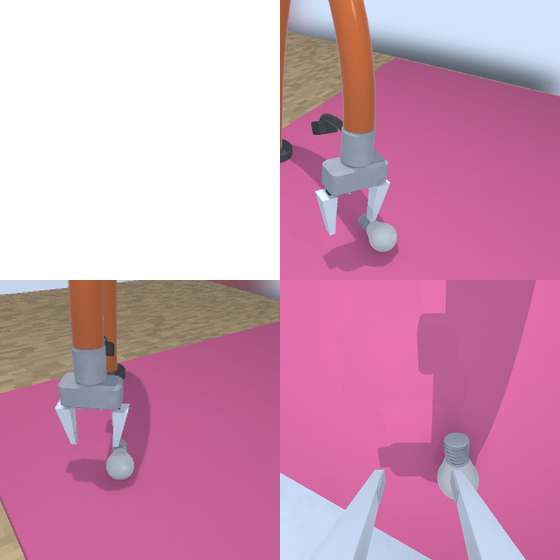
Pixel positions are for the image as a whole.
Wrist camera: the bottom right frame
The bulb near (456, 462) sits 157 mm from the camera.
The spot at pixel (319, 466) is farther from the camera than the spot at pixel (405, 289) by 79 mm.
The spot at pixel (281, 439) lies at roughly 179 mm from the camera.
